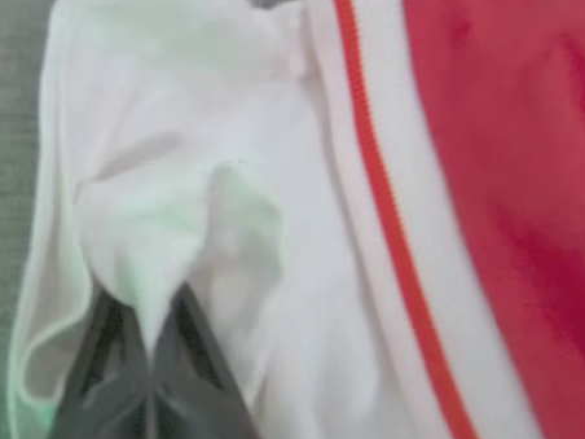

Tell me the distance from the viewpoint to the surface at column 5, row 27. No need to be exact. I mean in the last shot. 0.09 metres
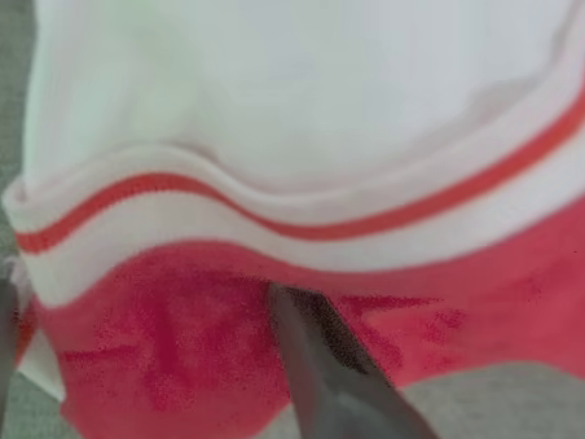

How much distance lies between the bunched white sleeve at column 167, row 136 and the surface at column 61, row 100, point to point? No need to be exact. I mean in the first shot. 0.02 metres
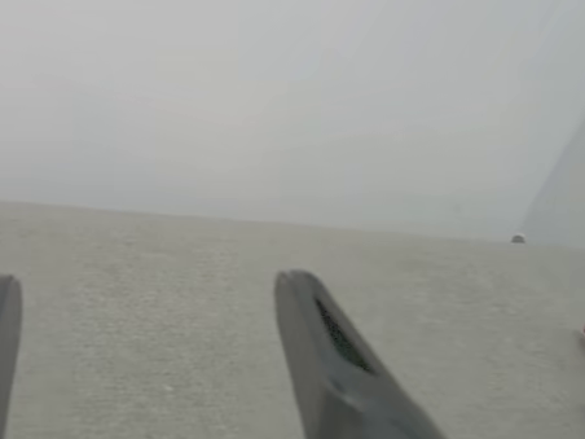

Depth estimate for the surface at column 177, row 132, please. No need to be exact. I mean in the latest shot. 0.53 metres
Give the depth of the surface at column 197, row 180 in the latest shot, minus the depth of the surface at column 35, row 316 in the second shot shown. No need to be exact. 0.47 metres
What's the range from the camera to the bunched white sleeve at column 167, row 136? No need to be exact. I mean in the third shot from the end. 0.10 metres
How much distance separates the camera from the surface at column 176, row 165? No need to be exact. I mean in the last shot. 0.55 metres
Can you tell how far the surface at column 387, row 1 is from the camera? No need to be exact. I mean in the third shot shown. 0.56 metres
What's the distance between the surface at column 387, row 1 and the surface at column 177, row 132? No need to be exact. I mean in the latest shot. 0.21 metres
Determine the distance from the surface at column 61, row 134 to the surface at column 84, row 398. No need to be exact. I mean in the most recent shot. 0.30 metres
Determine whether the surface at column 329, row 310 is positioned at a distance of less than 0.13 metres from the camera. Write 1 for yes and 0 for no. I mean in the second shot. 1
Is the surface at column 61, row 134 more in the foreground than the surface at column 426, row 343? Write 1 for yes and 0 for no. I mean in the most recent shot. 0
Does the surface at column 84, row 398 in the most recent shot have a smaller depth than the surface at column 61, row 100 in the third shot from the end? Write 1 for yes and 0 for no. 0
